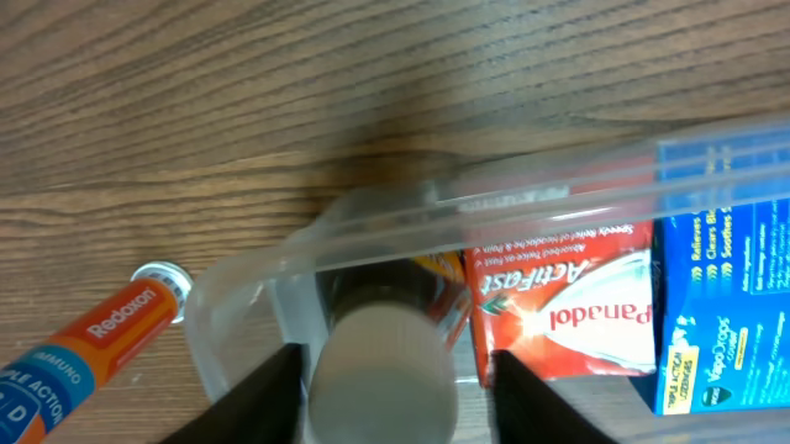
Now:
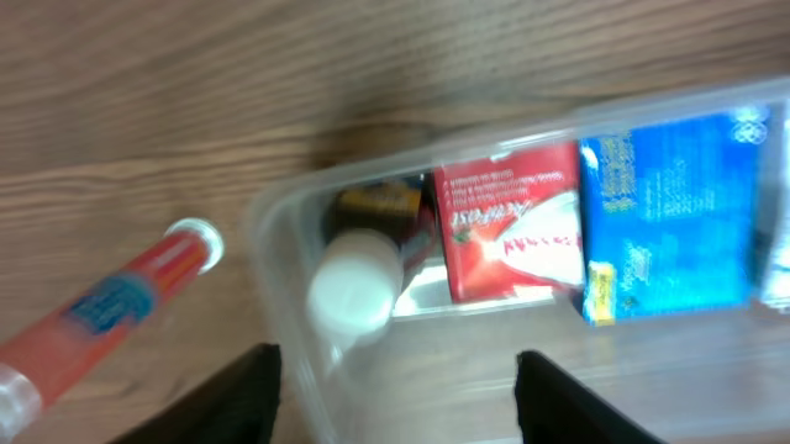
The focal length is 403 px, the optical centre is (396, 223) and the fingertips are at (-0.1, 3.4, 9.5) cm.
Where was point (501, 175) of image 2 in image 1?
[551, 231]
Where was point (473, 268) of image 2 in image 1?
[508, 344]
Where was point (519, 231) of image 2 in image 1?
[571, 300]
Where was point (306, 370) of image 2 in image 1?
out of view
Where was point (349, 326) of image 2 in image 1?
out of view
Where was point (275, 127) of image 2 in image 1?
[261, 154]
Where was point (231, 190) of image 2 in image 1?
[207, 229]
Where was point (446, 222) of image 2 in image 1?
[474, 287]
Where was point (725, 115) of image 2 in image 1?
out of view
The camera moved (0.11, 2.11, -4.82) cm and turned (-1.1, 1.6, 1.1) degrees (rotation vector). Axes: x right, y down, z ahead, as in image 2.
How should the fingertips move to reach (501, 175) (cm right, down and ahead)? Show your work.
Same point in image 1: (551, 231)
Lens distortion: small
Corrected for the turn = (551, 231) rotated by (1.1, -1.6, -1.1) degrees = (538, 220)
Disparity in y = 220 − 175 = 45 px
Pixels from centre = 220 − 223 = -3 px
Depth = (focal length × move down − pixels from centre × move ahead) / disparity = (403 × 2.11 − (-3) × (-4.82)) / 45 = (850.33 − 14.46) / 45 = 835.87 / 45 = 18.6 cm
Right of the camera = (x − centre x) × depth / focal length = (501 − 396) × 18.6 / 403 = 4.8 cm
Down from the camera = (y − centre y) × depth / focal length = (175 − 223) × 18.6 / 403 = -2.2 cm
Offset = (right, down, depth) − fingertips = (4.8, -2.2, 18.6) − (-0.1, 3.4, 9.5) = (4.9, -5.6, 9.1) cm
If I closed now, would that point be between the fingertips? no
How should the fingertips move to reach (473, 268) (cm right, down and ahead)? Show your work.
Same point in image 1: (508, 344)
Lens distortion: small
Corrected for the turn = (508, 344) rotated by (1.1, -1.6, -1.1) degrees = (498, 333)
Disparity in y = 333 − 268 = 65 px
Pixels from centre = 333 − 223 = 110 px
Depth = (focal length × move down − pixels from centre × move ahead) / disparity = (403 × 2.11 − 110 × (-4.82)) / 65 = (850.33 − (-530.2)) / 65 = 1380.53 / 65 = 21.2 cm
Right of the camera = (x − centre x) × depth / focal length = (473 − 396) × 21.2 / 403 = 4.1 cm
Down from the camera = (y − centre y) × depth / focal length = (268 − 223) × 21.2 / 403 = 2.4 cm
Offset = (right, down, depth) − fingertips = (4.1, 2.4, 21.2) − (-0.1, 3.4, 9.5) = (4.2, -1.0, 11.7) cm
If I closed now, would that point be between the fingertips? no
